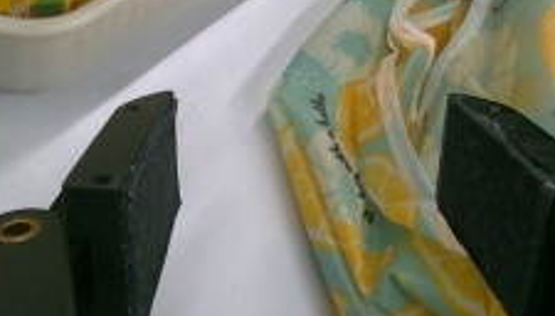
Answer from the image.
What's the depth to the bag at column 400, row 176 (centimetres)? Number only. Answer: 16.6
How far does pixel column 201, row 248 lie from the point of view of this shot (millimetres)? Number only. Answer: 168
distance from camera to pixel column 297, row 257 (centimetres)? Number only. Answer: 17.9
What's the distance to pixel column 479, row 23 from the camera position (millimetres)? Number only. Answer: 207
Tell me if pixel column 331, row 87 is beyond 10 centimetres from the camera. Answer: Yes
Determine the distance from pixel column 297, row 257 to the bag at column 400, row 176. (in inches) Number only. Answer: 1.7
